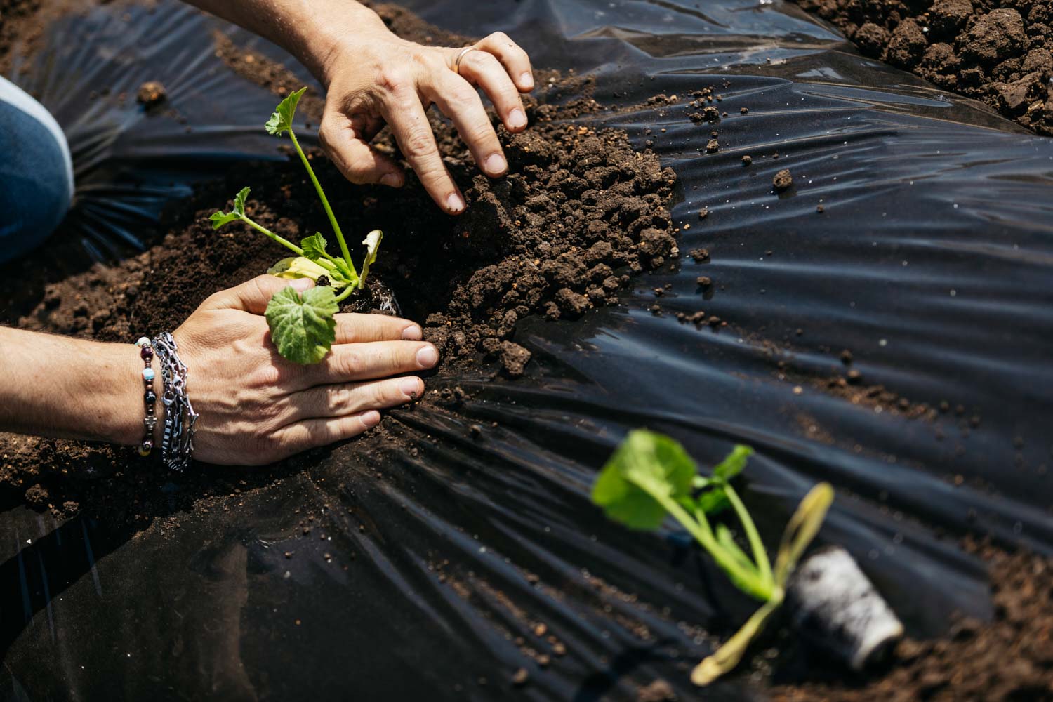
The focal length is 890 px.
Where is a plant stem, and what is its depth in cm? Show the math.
Pixel: (323, 200)
Opposite edges: (290, 126), (356, 274)
Size in pixels = √((356 − 290)² + (274 − 126)²) = 162 px
True size ≈ 10.7 cm
Depth = focal length × true size ÷ size in pixels = 890 × 10.7 ÷ 162 = 58.8 cm
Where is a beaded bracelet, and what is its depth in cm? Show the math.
Pixel: (147, 396)
Opposite edges: (145, 337), (149, 455)
Size in pixels = √((149 − 145)² + (455 − 337)²) = 118 px
True size ≈ 7.3 cm
Depth = focal length × true size ÷ size in pixels = 890 × 7.3 ÷ 118 = 55.1 cm
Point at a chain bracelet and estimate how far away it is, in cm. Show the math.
Pixel: (175, 406)
Opposite edges: (166, 332), (181, 470)
Size in pixels = √((181 − 166)² + (470 − 332)²) = 139 px
True size ≈ 8.6 cm
Depth = focal length × true size ÷ size in pixels = 890 × 8.6 ÷ 139 = 55.1 cm
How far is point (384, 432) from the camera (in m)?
0.545
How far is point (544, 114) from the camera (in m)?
0.646
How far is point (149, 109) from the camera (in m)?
0.798
